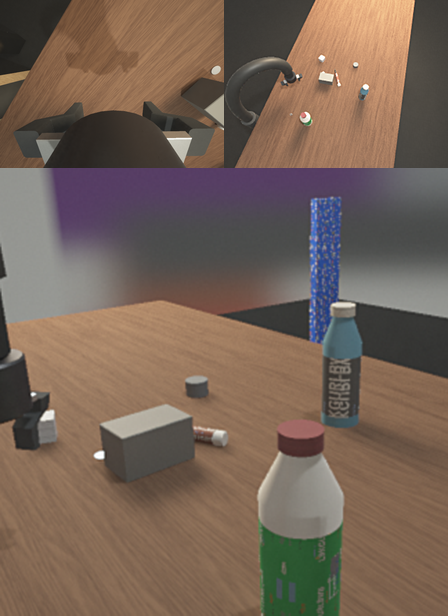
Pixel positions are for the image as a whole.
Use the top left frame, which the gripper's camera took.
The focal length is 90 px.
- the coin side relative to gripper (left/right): Right.
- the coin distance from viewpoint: 0.183 meters.
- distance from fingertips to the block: 0.178 meters.
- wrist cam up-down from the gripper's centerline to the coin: 0.032 meters up.
